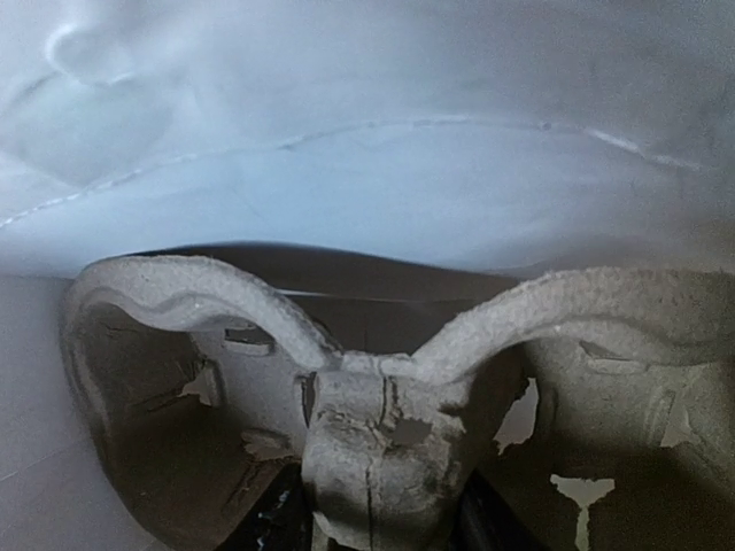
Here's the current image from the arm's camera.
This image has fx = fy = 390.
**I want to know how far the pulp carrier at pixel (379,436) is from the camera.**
69 millimetres.

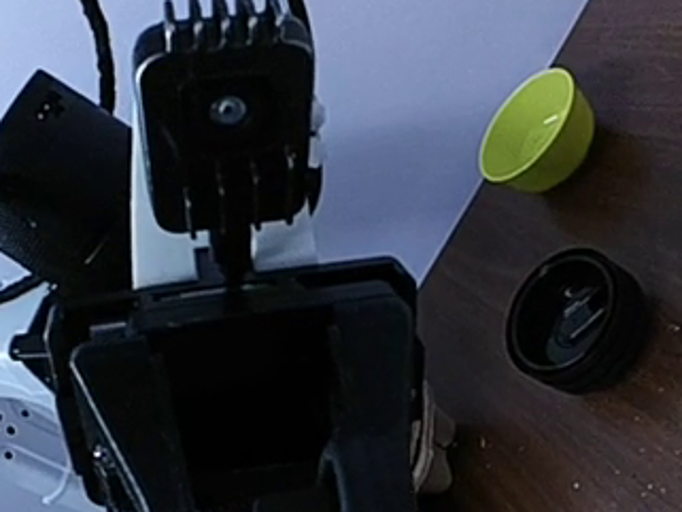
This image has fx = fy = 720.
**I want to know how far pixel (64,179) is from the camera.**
228 millimetres.

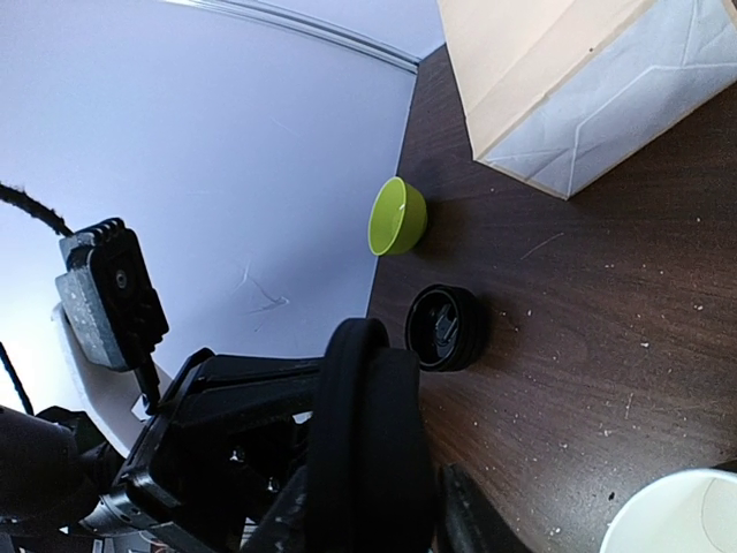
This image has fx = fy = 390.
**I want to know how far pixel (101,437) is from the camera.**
197 millimetres.

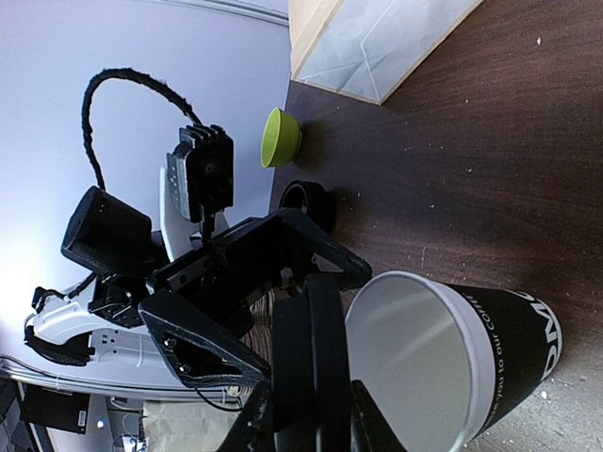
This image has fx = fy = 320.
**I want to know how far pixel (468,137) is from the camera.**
221 millimetres.

